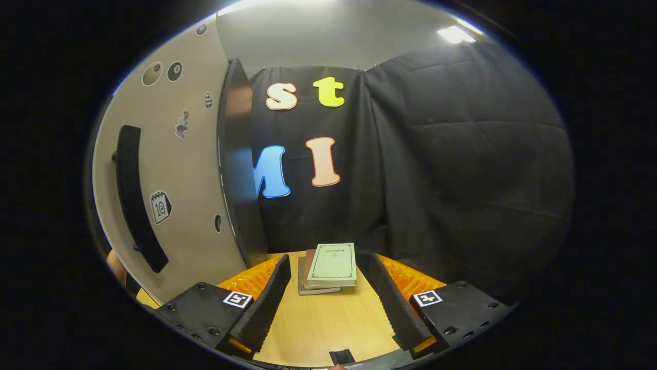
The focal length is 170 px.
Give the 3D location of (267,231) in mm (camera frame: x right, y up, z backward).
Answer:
(-336, -263, -820)

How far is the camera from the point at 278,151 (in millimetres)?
809

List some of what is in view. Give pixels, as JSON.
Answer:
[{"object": "door", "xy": [174, 174]}, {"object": "wooden table", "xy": [328, 324]}]

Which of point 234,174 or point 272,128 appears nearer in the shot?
point 234,174

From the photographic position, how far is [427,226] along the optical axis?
2.072ft

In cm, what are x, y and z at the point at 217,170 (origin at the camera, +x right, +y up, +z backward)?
(-25.6, 4.7, -30.9)

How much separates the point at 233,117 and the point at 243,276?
0.458 metres

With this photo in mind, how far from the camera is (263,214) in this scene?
80.9 cm

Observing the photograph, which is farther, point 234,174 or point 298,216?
point 298,216

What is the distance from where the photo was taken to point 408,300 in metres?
0.066

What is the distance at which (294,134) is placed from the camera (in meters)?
0.825

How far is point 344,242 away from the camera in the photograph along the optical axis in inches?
35.62

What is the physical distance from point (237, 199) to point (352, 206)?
627 mm

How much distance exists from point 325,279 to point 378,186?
1.928 feet

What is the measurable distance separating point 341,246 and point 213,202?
0.530m

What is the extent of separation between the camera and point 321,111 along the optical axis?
2.761ft

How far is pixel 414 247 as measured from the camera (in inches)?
26.94

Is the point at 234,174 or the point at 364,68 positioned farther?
the point at 364,68
